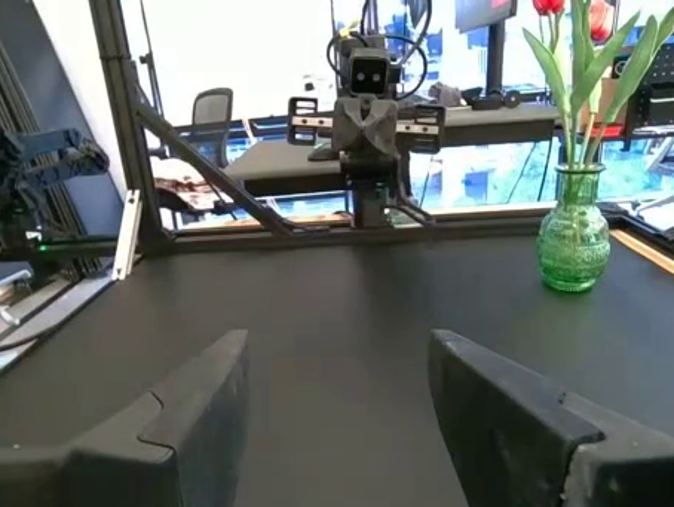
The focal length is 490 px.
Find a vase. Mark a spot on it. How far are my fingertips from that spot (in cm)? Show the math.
Where the fingertips would meet: at (352, 351), depth ≈ 10.9 cm
Vase: at (573, 229), depth ≈ 52.3 cm
Forward = object depth - fingertip depth = 52.3 - 10.9 = 41.4 cm
Right of the fingertips ≈ 28.1 cm
Down from the fingertips ≈ -6.1 cm
Total distance = √(forward² + right² + down²) = √(41.4² + 28.1² + (-6.1)²) = 50.4 cm
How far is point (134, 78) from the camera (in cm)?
72.4
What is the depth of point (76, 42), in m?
3.198
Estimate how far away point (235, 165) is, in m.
1.230
